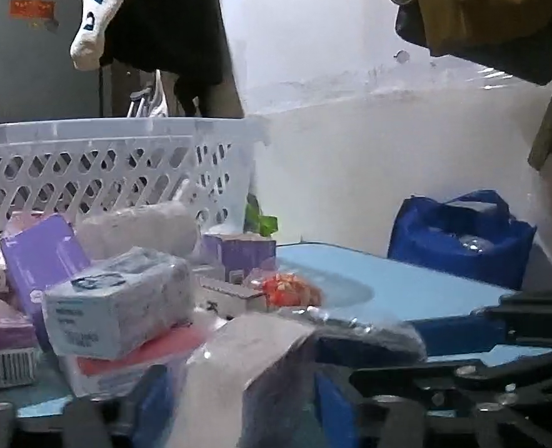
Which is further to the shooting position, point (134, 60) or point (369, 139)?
point (134, 60)

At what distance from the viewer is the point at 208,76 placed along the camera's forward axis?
1.39 metres

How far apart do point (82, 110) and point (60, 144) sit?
8.509ft

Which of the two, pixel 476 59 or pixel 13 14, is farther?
pixel 13 14

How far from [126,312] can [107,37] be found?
1.25 m

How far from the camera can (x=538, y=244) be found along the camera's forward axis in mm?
685

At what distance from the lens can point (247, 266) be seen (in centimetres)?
30.2

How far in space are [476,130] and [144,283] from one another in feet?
2.46

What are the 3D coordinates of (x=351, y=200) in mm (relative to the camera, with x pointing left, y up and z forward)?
(-171, 55, 1057)

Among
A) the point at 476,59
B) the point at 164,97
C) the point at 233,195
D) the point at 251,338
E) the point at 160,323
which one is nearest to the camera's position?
the point at 251,338

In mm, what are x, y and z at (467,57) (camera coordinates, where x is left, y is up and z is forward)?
(-273, 240, 593)

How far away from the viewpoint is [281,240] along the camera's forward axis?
128.7 cm

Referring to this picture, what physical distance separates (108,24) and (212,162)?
40.77 inches

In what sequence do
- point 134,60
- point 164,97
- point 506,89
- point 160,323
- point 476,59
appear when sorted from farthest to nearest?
point 164,97, point 134,60, point 506,89, point 476,59, point 160,323

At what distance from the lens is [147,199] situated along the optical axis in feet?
1.02

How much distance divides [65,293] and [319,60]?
1.03 meters

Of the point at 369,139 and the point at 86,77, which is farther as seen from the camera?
the point at 86,77

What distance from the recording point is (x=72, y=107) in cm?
252.2

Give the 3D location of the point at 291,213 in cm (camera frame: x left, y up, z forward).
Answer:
(-4.2, 2.8, 124.4)

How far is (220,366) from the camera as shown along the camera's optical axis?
0.425 ft

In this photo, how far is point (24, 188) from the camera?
260mm

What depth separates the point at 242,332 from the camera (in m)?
0.15

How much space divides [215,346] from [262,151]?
1.20 m
